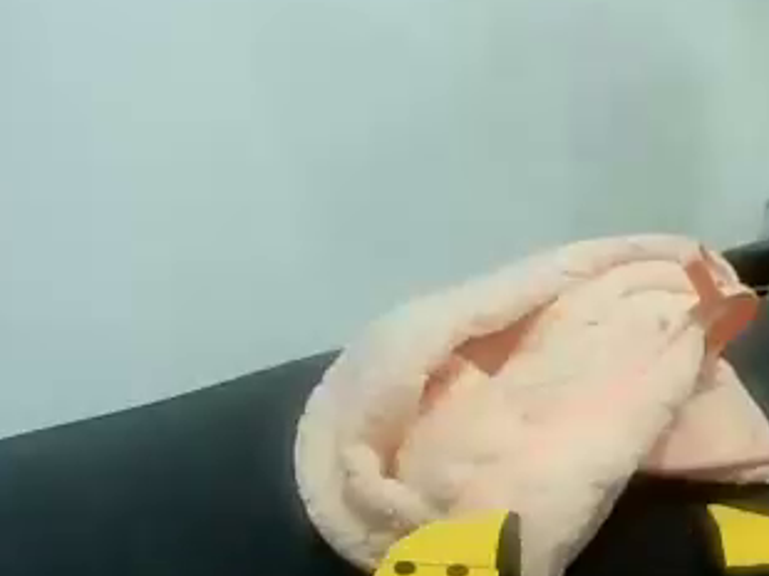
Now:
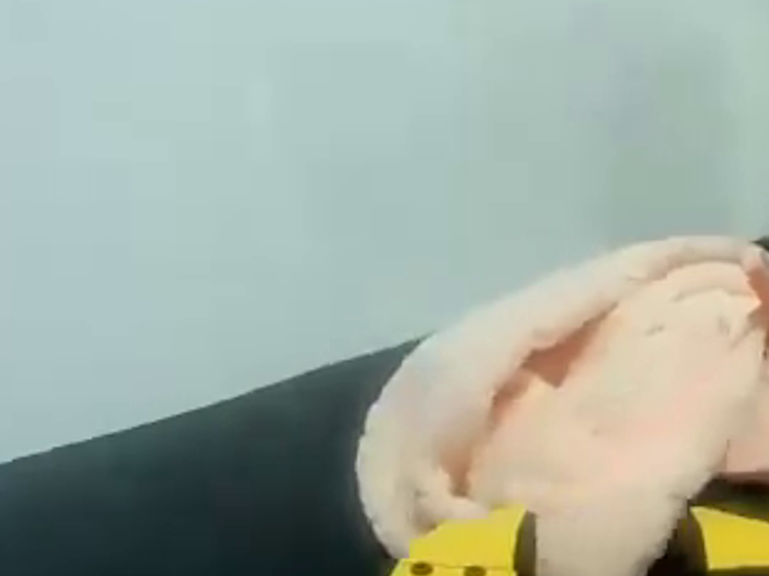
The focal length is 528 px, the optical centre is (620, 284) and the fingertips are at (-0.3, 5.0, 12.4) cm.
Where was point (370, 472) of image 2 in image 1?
[307, 453]
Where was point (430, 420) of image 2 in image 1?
[365, 402]
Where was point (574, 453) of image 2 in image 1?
[503, 439]
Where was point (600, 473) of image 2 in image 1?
[528, 460]
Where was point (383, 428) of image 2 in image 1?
[322, 409]
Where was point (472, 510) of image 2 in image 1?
[401, 492]
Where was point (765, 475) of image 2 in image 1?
[703, 472]
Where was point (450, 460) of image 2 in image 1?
[381, 442]
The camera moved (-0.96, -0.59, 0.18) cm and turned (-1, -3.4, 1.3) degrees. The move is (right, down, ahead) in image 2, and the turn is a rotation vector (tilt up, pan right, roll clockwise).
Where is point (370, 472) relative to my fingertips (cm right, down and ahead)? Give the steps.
In image 1: (307, 453)
Lens distortion: too large to triangulate
Estimated depth ≈ 14.4 cm
Right of the camera ≈ -7.8 cm
Down from the camera ≈ 5.9 cm
From the fingertips = (right, down, depth) − fingertips = (-7.8, 5.9, 14.4) − (-0.3, 5.0, 12.4) = (-7.5, 0.9, 2.0) cm
Between the fingers? no
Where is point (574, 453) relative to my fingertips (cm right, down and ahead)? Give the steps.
In image 1: (503, 439)
Lens distortion: too large to triangulate
Estimated depth ≈ 14.3 cm
Right of the camera = (x − centre x) × depth / focal length = (574 − 620) × 14.3 / 528 = -1.2 cm
Down from the camera = (y − centre y) × depth / focal length = (453 − 284) × 14.3 / 528 = 4.6 cm
From the fingertips = (right, down, depth) − fingertips = (-1.2, 4.6, 14.3) − (-0.3, 5.0, 12.4) = (-0.9, -0.4, 1.9) cm
Between the fingers? no
